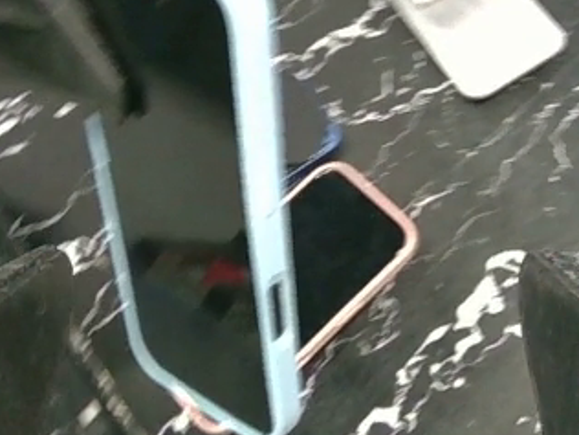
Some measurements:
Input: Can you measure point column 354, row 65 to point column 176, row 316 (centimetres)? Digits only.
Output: 27.5
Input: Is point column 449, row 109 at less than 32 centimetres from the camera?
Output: no
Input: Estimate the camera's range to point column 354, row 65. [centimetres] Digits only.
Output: 49.4
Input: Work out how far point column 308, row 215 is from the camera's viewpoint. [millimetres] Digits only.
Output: 447
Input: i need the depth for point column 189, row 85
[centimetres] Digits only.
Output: 20.8
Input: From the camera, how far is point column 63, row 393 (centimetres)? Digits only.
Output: 46.9
